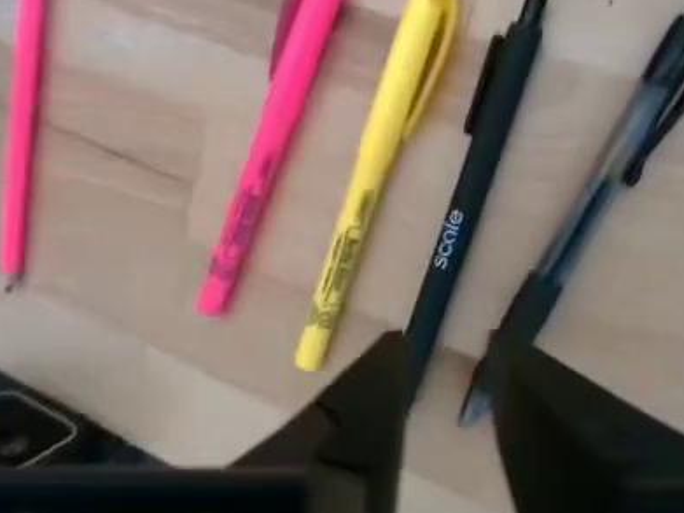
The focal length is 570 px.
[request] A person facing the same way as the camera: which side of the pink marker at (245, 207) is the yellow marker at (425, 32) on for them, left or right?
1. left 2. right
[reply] 2.
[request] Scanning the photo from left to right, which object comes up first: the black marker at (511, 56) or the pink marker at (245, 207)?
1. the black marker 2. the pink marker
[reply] 2.
